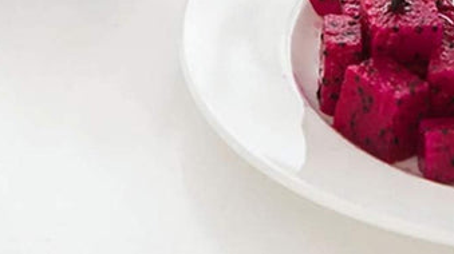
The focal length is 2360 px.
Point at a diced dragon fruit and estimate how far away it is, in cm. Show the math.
Position in the image: (382, 108)
Endpoints: (368, 59), (395, 161)
Apparent size = sqrt((395 - 368)^2 + (161 - 59)^2) = 106 px
Actual size: about 2.1 cm
Depth = focal length * actual size / apparent size = 2360 * 2.1 / 106 = 46.8 cm
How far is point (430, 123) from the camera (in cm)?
47.7
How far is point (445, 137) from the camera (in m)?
0.472
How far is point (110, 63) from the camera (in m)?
0.525
